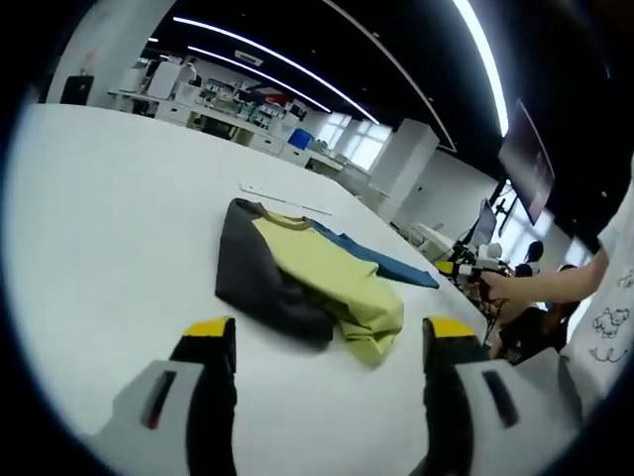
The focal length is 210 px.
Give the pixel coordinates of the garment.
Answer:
(307, 273)

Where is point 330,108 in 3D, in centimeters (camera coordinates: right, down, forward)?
(11.5, -405.6, 603.0)

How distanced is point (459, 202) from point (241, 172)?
519.4cm

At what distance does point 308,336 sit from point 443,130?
493.4cm

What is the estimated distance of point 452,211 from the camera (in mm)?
4451

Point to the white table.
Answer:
(110, 209)

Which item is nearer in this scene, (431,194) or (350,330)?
(350,330)

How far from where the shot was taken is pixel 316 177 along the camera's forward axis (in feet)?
3.777

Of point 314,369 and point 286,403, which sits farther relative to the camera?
point 314,369

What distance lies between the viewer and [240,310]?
7.64 inches

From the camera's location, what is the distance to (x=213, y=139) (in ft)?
2.515

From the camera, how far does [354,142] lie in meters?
5.897

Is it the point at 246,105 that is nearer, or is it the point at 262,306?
the point at 262,306

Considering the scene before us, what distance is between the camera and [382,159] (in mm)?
4650

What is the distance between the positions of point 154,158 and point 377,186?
4629 mm

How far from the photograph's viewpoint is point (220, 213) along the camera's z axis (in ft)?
1.075

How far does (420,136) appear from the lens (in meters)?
4.023

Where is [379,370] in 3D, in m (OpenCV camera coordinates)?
(0.065, 0.168, 0.208)

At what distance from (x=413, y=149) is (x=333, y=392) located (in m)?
4.822
